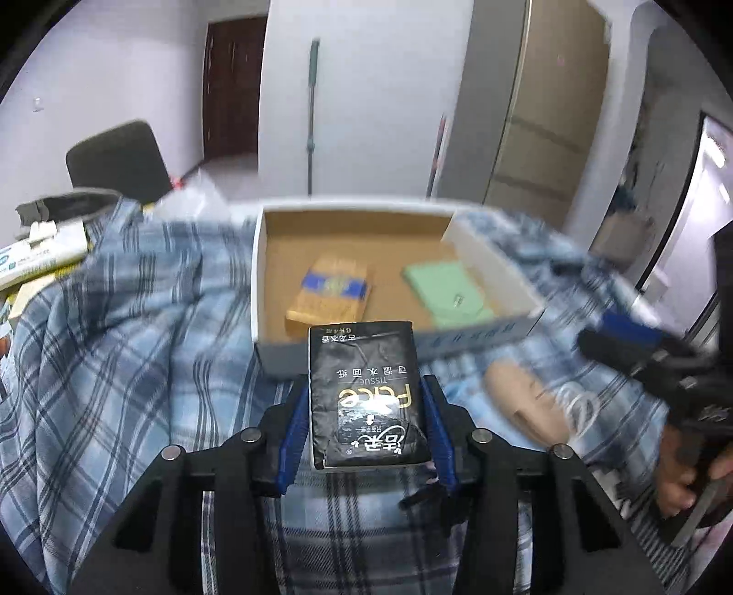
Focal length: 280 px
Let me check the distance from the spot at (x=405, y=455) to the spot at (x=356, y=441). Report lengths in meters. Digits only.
0.019

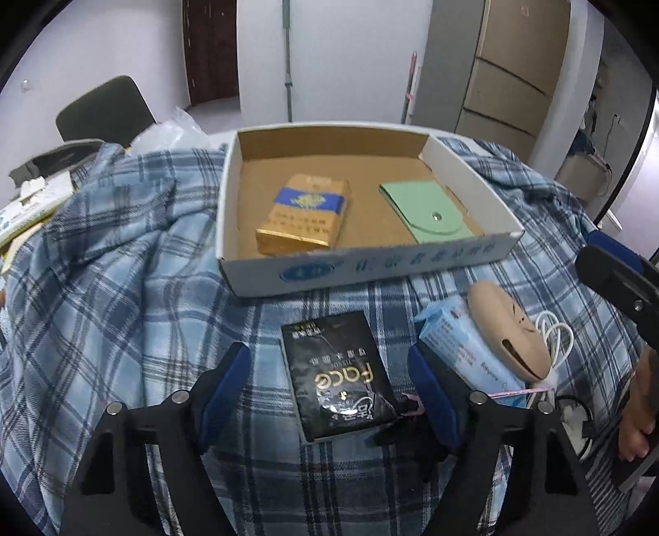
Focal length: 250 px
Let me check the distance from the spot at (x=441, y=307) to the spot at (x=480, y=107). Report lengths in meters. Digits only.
1.093

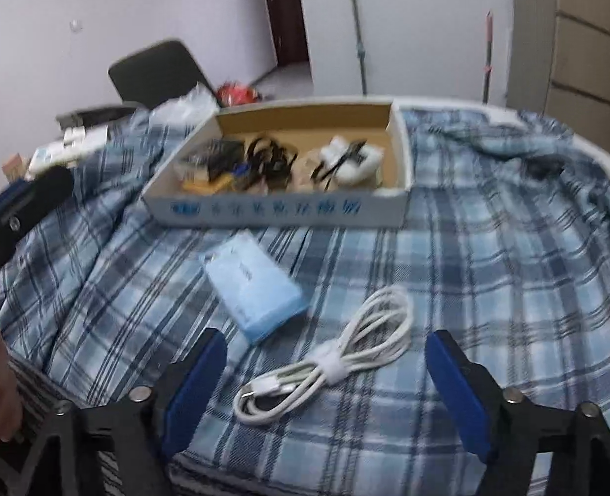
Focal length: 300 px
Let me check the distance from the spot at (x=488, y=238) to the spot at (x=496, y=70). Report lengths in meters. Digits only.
1.355

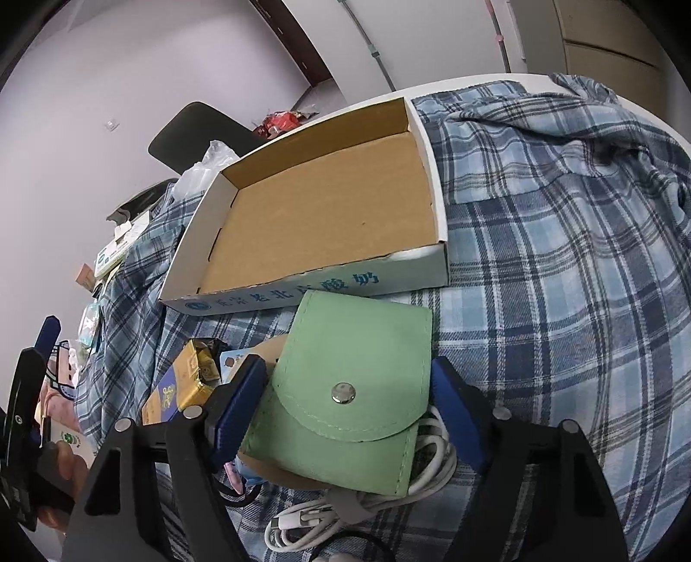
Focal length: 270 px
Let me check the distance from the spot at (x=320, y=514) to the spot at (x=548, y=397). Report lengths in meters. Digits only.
0.123

